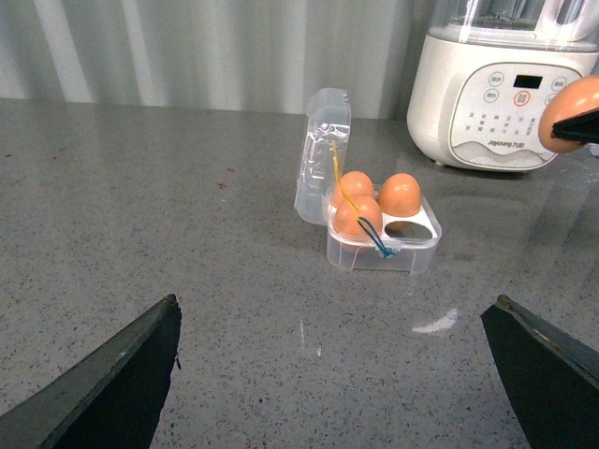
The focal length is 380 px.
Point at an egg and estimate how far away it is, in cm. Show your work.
Pixel: (400, 196)
Endpoints: (379, 195), (420, 195)
Span in the image = 420 - 379 = 41 px
Physical span ≈ 3.8 cm
Distance = focal length · physical span / span in the image = 380 · 3.8 / 41 = 35.2 cm
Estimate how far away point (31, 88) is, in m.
0.75
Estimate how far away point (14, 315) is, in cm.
26.8
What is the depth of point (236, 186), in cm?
46.8
